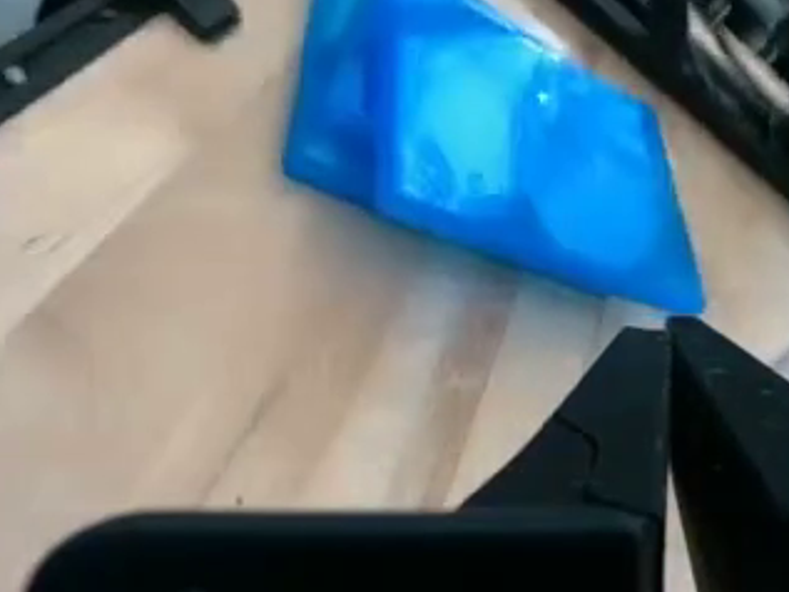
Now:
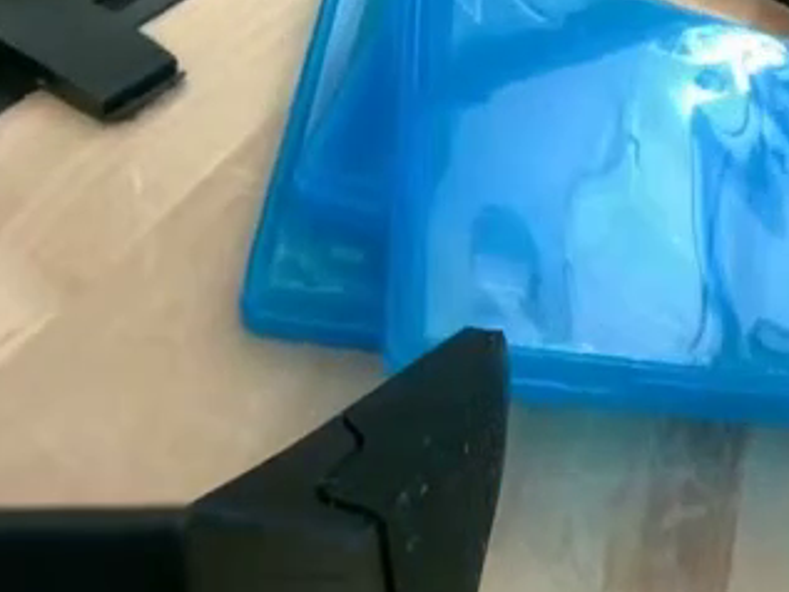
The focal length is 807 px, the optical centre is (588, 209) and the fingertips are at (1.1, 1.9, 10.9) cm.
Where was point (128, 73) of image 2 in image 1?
[216, 9]
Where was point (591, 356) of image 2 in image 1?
[465, 217]
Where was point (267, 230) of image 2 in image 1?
[297, 121]
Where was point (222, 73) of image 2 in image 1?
[260, 18]
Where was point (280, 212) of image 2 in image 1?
[303, 112]
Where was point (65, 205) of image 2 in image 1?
[190, 88]
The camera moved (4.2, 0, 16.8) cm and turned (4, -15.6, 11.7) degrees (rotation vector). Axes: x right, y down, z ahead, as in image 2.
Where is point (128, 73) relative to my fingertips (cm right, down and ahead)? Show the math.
Match in image 1: (216, 9)
Lens distortion: small
Without the rotation = (216, 9) rotated by (-4, 15.6, -11.7) degrees = (436, 133)
Shift in x = 436 − 128 = 308 px
Pixels from centre = 436 − 588 = -152 px
Depth = (focal length × move right − pixels from centre × move ahead) / shift = (807 × 4.2 − (-152) × 16.8) / 308 = (3389.4 − (-2553.6)) / 308 = 5943 / 308 = 19.3 cm
Right of the camera = (x − centre x) × depth / focal length = (128 − 588) × 19.3 / 807 = -11.0 cm
Down from the camera = (y − centre y) × depth / focal length = (73 − 209) × 19.3 / 807 = -3.3 cm
Offset = (right, down, depth) − fingertips = (-11.0, -3.3, 19.3) − (1.1, 1.9, 10.9) = (-12.1, -5.2, 8.4) cm
Would the fingertips close on that exact spot? no
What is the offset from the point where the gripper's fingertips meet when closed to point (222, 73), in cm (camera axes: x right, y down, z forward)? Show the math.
Match in image 1: (260, 18)
Lens distortion: small
Without the rotation = (260, 18) rotated by (-4, 15.6, -11.7) degrees = (474, 131)
Shift in x = 474 − 222 = 252 px
Pixels from centre = 474 − 588 = -114 px
Depth = (focal length × move right − pixels from centre × move ahead) / shift = (807 × 4.2 − (-114) × 16.8) / 252 = (3389.4 − (-1915.2)) / 252 = 5304.6 / 252 = 21.1 cm
Right of the camera = (x − centre x) × depth / focal length = (222 − 588) × 21.1 / 807 = -9.6 cm
Down from the camera = (y − centre y) × depth / focal length = (73 − 209) × 21.1 / 807 = -3.6 cm
Offset = (right, down, depth) − fingertips = (-9.6, -3.6, 21.1) − (1.1, 1.9, 10.9) = (-10.7, -5.5, 10.2) cm
Would the fingertips close on that exact spot? no
